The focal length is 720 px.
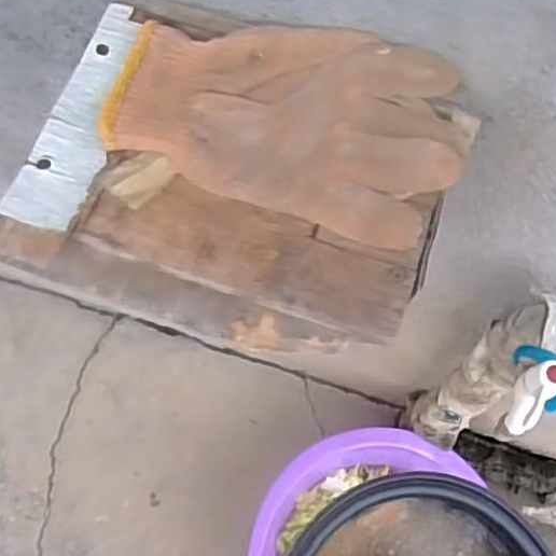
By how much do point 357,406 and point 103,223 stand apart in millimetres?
906

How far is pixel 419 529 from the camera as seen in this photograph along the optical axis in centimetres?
51.6

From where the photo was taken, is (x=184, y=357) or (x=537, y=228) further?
(x=184, y=357)

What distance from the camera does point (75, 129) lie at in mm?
420

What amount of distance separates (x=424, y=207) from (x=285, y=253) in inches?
3.37

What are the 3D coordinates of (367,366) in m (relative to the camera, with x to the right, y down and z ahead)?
(0.138, 0.136, 1.102)

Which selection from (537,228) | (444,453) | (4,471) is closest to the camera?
(537,228)

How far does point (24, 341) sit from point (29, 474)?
23.0 cm

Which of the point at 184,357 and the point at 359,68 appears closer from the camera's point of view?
the point at 359,68

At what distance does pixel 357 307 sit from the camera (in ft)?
1.296

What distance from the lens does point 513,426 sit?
580mm

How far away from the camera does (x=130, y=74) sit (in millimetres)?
423

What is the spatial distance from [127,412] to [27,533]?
9.71 inches

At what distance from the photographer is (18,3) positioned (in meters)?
0.523

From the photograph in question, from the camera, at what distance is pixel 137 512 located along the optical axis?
120.8 cm

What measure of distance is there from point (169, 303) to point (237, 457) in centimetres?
89.0

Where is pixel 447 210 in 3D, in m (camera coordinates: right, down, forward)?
(0.138, -0.055, 0.584)

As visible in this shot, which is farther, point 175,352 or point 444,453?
point 175,352

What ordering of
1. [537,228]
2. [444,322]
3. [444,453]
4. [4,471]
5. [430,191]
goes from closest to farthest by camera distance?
[430,191] → [537,228] → [444,322] → [444,453] → [4,471]

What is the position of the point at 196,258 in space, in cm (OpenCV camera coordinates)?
(-4.5, -1.1, 39.9)

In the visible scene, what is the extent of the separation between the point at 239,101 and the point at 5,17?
23.9cm

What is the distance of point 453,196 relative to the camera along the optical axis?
0.555 metres

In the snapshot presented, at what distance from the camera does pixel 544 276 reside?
0.622 meters
